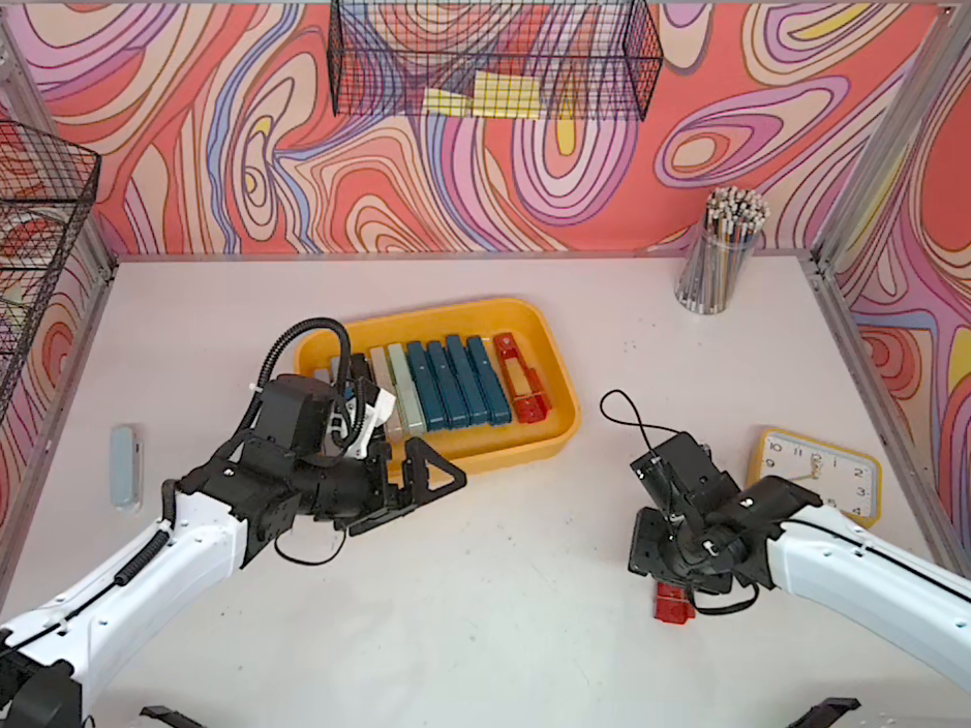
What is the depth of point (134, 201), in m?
1.182
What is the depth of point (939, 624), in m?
0.480
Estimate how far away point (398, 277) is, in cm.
126.5
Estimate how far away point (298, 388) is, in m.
0.668
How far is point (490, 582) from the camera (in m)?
0.891
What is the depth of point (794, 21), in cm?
97.7
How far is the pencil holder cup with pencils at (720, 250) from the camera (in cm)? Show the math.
Edge pixels: (696, 312), (743, 188)
Physical span ≈ 19.9 cm
Apparent span = √((743 - 696)² + (312 - 188)²) = 133 px
Focal length ≈ 760 px
Depth = focal length · physical span / apparent span = 760 · 19.9 / 133 = 113.7 cm
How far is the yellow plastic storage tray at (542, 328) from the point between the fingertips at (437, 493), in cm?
34.3
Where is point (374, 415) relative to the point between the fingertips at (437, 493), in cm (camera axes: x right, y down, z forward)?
-6.5, -8.5, -2.1
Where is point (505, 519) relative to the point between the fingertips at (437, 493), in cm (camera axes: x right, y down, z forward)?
8.4, 6.2, 13.9
